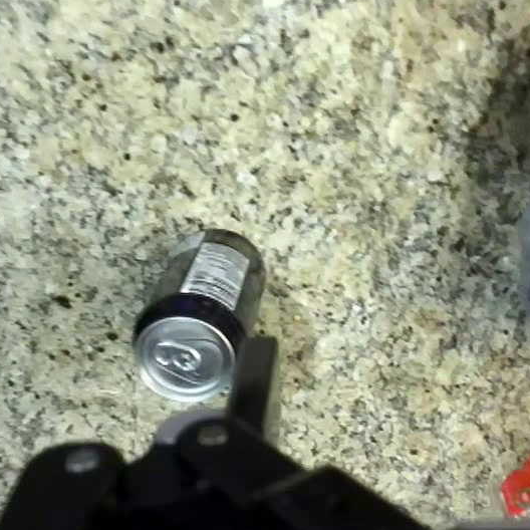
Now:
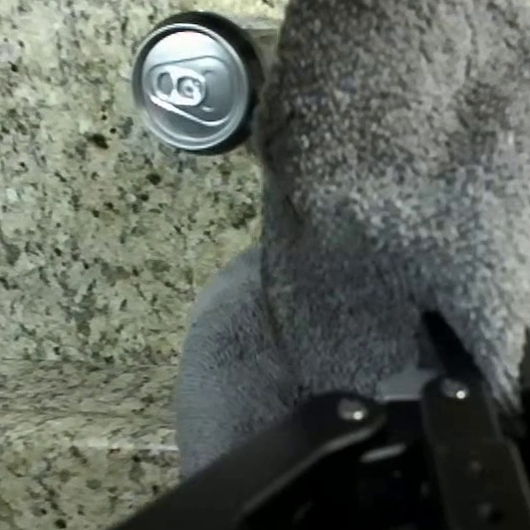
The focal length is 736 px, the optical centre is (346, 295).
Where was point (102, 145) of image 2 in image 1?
[66, 305]
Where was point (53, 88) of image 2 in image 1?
[23, 255]
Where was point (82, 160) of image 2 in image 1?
[44, 314]
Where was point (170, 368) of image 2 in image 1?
hidden
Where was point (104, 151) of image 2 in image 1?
[67, 310]
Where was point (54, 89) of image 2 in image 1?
[24, 256]
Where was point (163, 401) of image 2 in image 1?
hidden
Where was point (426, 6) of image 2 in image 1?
out of view
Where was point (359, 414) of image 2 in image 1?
on the gripper
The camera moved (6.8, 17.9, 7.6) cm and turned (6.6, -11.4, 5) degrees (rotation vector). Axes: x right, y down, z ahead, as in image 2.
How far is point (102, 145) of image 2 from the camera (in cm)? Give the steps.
Match in image 1: (66, 305)
Lens distortion: small
Corrected for the turn = (66, 305) rotated by (-6.6, 11.4, -5) degrees = (227, 405)
Shift in y = 405 - 145 = 260 px
Pixels from centre = 405 - 295 = 110 px
Depth = (focal length * move down - pixels from centre * move ahead) / shift = (736 * 17.9 - 110 * 7.6) / 260 = (13174.4 - 836) / 260 = 12338.4 / 260 = 47.5 cm
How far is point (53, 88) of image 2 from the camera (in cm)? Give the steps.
Match in image 1: (23, 255)
Lens distortion: small
Corrected for the turn = (23, 255) rotated by (-6.6, 11.4, -5) degrees = (187, 360)
Shift in y = 360 - 88 = 272 px
Pixels from centre = 360 - 295 = 65 px
Depth = (focal length * move down - pixels from centre * move ahead) / shift = (736 * 17.9 - 65 * 7.6) / 272 = (13174.4 - 494) / 272 = 12680.4 / 272 = 46.6 cm
